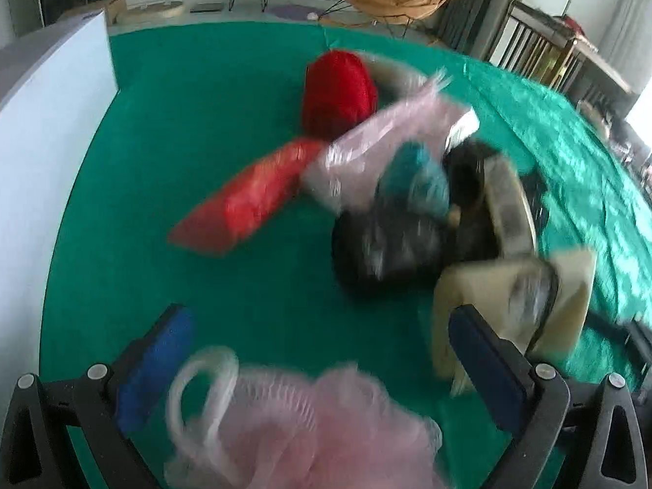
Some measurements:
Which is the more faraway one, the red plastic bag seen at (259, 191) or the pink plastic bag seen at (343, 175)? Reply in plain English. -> As for the red plastic bag seen at (259, 191) and the pink plastic bag seen at (343, 175), the farther away is the pink plastic bag.
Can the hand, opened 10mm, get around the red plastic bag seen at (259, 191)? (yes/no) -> No
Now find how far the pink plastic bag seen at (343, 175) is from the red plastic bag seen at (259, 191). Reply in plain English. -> In the real scene, the red plastic bag seen at (259, 191) and the pink plastic bag seen at (343, 175) are separated by 64mm, point to point.
